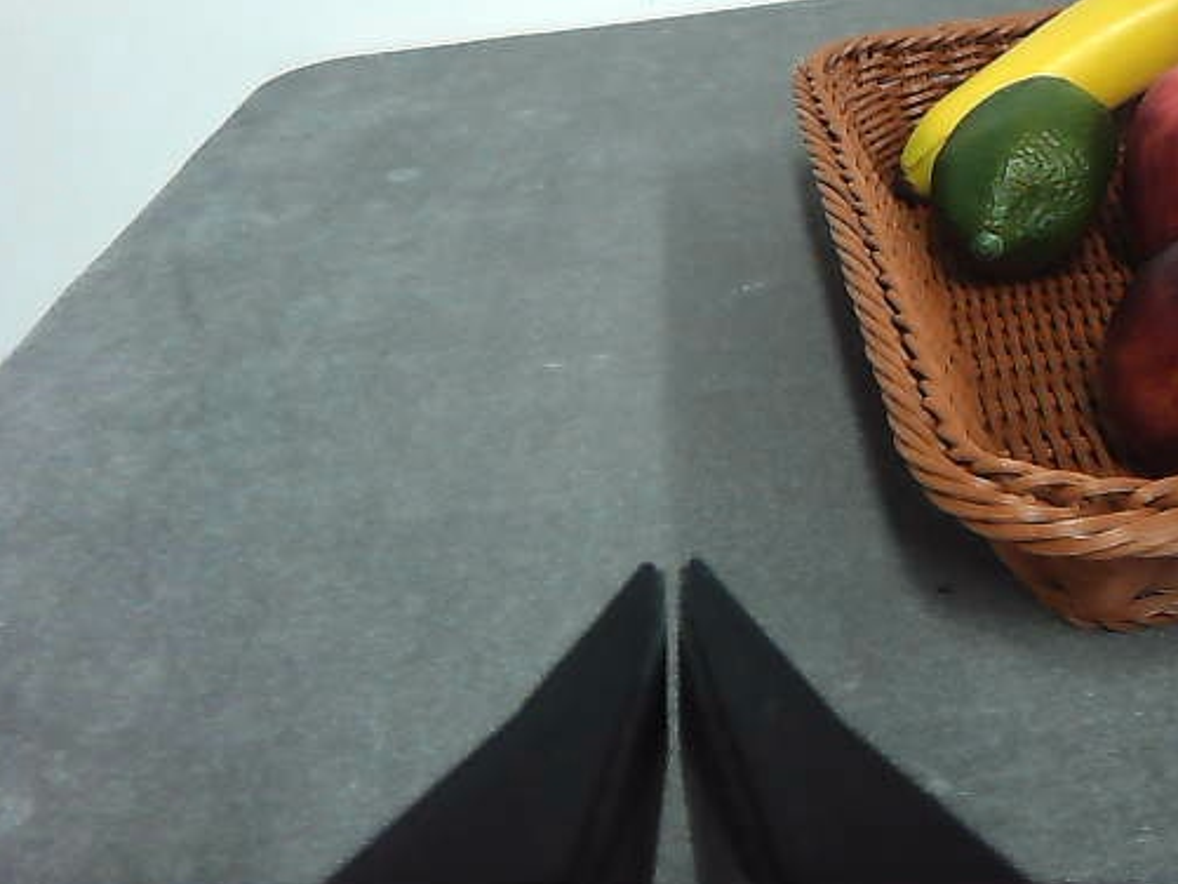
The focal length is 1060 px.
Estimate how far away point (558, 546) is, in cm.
30.1
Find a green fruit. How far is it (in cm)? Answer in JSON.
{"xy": [1023, 170], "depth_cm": 33.7}
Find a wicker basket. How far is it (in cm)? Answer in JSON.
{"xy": [981, 365], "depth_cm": 32.8}
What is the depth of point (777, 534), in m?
0.29
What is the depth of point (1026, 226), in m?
0.34
